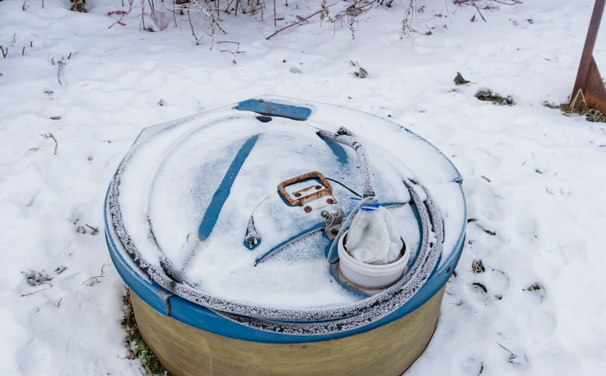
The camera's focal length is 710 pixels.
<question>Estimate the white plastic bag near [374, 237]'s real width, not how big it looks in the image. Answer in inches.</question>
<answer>5.4 inches</answer>
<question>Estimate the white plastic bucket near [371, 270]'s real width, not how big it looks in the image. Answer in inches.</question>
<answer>6.2 inches</answer>
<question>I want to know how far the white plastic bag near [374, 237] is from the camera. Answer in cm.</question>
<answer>166.8 centimeters</answer>
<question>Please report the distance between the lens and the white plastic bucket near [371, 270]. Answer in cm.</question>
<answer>166.8 centimeters</answer>
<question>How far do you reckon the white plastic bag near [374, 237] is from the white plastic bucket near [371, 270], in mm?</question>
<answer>78 millimeters</answer>
